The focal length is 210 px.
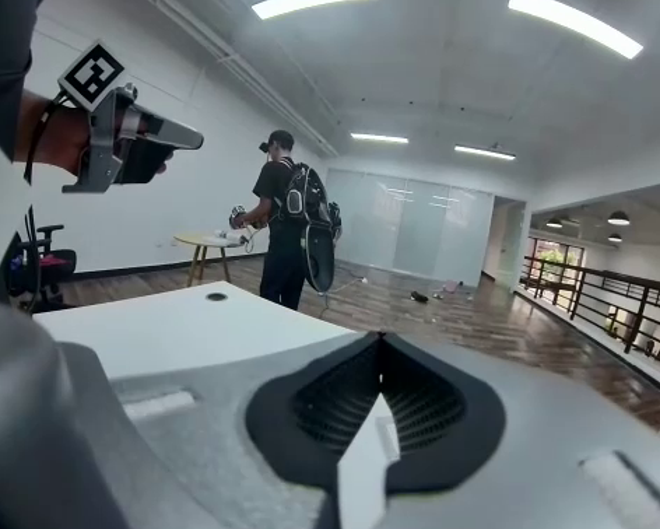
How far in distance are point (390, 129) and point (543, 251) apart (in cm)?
462.4

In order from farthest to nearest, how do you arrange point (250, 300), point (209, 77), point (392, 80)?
point (392, 80), point (209, 77), point (250, 300)

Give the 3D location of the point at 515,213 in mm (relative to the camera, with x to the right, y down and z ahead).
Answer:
(4238, -1102, 3635)

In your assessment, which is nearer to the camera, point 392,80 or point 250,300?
point 250,300

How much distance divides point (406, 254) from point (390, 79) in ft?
11.464

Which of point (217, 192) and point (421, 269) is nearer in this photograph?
point (217, 192)

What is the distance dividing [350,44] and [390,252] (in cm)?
399.2

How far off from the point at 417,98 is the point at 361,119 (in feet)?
4.790

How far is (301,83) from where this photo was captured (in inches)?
121.41

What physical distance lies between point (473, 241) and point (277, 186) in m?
4.309

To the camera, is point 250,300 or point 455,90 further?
point 455,90

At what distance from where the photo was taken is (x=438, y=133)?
377.4cm

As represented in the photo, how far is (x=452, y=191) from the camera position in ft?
12.881

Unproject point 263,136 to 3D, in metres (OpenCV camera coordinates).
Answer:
(-1.205, -2.090, 3.241)

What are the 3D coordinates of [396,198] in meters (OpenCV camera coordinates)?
(1.461, -1.490, 4.439)

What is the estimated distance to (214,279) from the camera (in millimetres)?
2582

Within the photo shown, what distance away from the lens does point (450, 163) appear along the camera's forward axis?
383.6 centimetres

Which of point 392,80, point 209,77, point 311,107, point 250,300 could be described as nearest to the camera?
point 250,300

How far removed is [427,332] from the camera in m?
2.018

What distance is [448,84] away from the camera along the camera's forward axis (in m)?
2.284

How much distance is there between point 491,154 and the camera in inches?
107.10

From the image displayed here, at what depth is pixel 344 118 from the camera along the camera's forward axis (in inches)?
162.18

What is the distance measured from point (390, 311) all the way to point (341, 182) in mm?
3541
